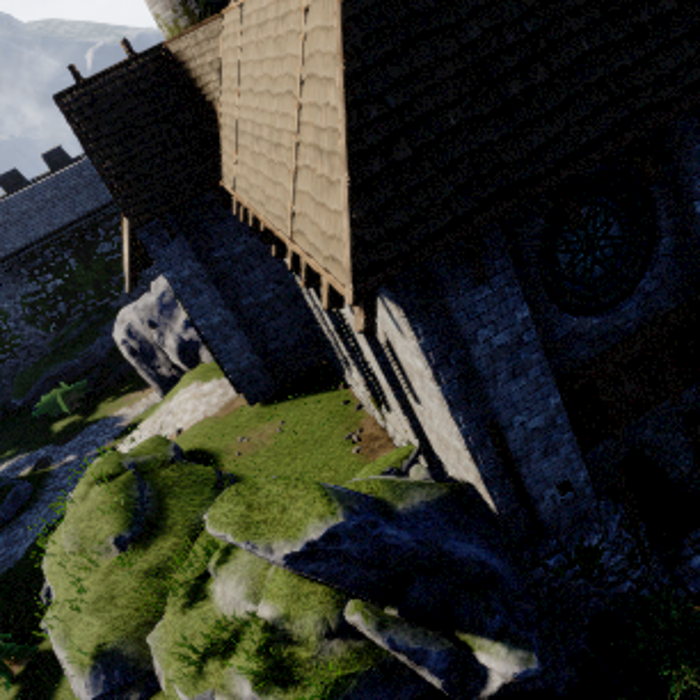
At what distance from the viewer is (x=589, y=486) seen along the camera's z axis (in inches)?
436

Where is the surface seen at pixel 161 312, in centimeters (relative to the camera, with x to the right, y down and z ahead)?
(-685, -120, 2880)

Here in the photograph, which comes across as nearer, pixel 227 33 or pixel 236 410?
pixel 227 33

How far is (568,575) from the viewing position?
1112cm

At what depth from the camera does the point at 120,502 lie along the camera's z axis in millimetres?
17690

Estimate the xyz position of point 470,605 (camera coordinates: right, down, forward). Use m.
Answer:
(1.79, 3.79, 10.29)

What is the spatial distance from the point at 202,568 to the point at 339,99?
388 inches

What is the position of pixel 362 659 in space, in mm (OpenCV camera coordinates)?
(210, 4725, 10654)

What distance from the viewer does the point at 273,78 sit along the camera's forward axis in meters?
13.4

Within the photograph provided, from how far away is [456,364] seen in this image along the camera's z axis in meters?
10.00

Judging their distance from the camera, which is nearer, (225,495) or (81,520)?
(225,495)

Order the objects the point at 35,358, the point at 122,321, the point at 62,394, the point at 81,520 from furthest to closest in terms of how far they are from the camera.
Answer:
the point at 35,358
the point at 62,394
the point at 122,321
the point at 81,520

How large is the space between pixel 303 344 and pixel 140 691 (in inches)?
426

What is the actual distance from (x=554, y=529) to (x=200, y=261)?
1285 cm

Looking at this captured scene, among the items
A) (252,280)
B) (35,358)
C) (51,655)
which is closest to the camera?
(252,280)

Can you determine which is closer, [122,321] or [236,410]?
[236,410]

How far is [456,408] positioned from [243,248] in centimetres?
1207

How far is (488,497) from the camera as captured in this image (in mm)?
10948

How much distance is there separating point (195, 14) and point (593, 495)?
15654 millimetres

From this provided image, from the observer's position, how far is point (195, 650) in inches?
493

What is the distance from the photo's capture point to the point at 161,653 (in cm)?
1362

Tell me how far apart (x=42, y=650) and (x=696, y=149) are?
76.7 ft

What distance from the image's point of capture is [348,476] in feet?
54.4
